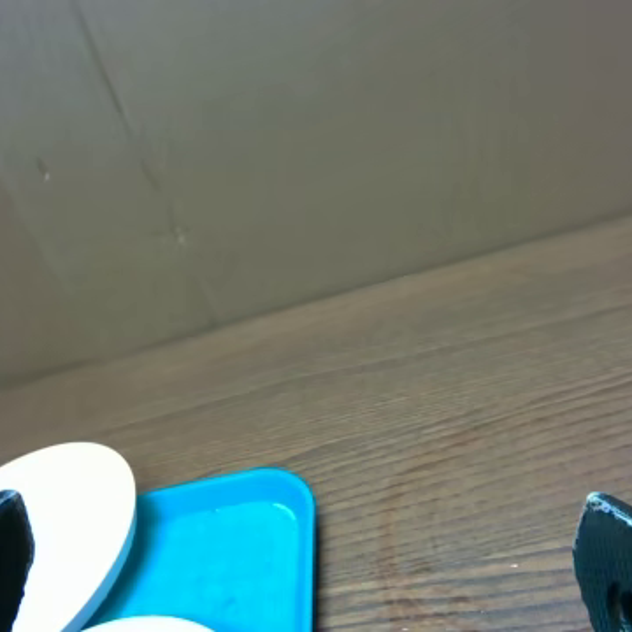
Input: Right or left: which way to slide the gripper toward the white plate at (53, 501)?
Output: Left.
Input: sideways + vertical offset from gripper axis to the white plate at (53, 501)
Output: Left: 7.3 in, down: 9.1 in.
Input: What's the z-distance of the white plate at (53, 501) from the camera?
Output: 16.7 in.
